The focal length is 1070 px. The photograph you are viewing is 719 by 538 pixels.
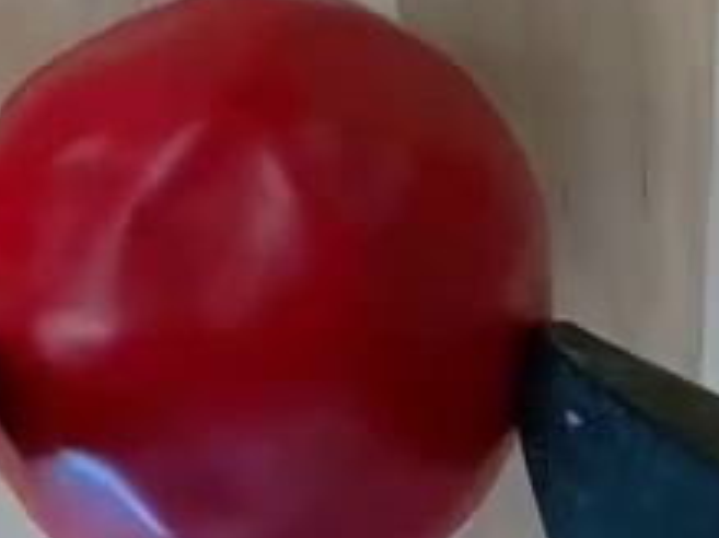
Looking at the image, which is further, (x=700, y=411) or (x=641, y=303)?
(x=641, y=303)

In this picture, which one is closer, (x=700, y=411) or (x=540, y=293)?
(x=700, y=411)

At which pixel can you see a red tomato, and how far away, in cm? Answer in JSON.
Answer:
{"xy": [251, 290], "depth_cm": 9.6}

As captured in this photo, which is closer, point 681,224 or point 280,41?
point 280,41

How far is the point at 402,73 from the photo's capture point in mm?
108

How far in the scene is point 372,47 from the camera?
0.108 metres

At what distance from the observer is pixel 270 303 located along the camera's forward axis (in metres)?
0.096

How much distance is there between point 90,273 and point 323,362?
0.023 m

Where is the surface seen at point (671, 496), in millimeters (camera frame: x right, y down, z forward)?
(23, 17, 86)

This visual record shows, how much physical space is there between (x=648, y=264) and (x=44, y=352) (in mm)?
91

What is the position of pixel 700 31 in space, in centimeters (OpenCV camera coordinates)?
(4.4, -3.2, 14.8)

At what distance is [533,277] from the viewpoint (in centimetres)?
11.3

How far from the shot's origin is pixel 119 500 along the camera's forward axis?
0.326 feet

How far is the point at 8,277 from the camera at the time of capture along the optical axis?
98 millimetres

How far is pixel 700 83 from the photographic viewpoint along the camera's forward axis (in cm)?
15.0

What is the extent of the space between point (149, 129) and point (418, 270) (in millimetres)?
28

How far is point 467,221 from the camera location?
0.105 meters
